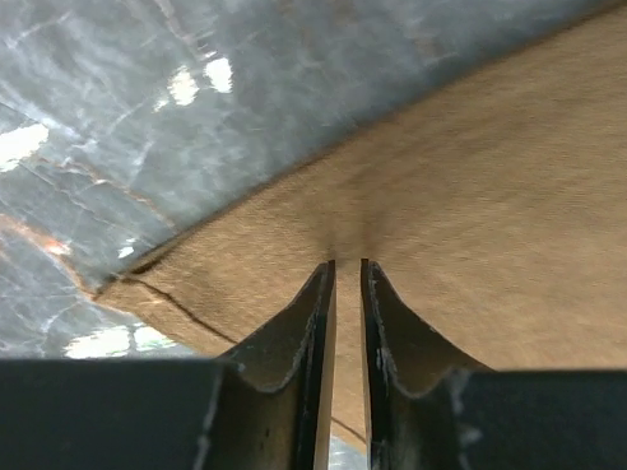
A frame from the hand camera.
Input: Work out how far the point at column 154, row 145 is from the camera's viewpoint.
Output: The camera is separated from the point at column 154, row 145 by 5.0in.
Input: Work out how far the point at column 35, row 38 is from the camera's viewpoint.
Output: The camera is separated from the point at column 35, row 38 by 4.2in.
Input: Work out how far the point at column 321, row 237 is from the camera's viewpoint.
Output: The camera is separated from the point at column 321, row 237 by 6.0in.
Input: Work out how far the point at column 57, row 98 is from the camera's viewpoint.
Output: The camera is separated from the point at column 57, row 98 by 4.6in.
Input: Work out how far the point at column 426, row 35 is from the camera's viewpoint.
Output: The camera is separated from the point at column 426, row 35 by 4.2in.
Input: Work out how far the point at column 193, row 64 is from the camera's viewpoint.
Output: The camera is separated from the point at column 193, row 64 by 4.4in.
